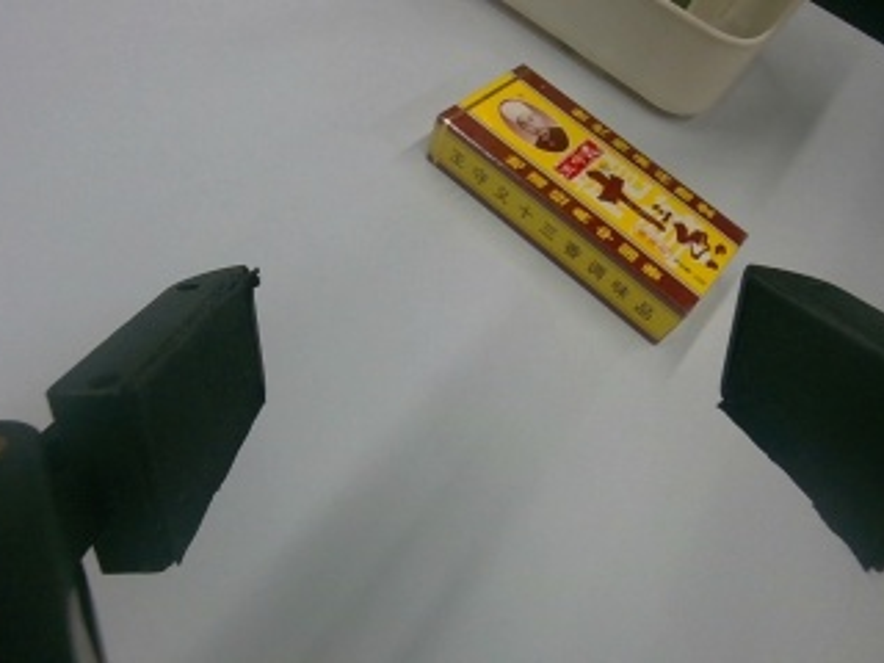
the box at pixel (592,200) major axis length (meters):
0.119
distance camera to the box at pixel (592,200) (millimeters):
227
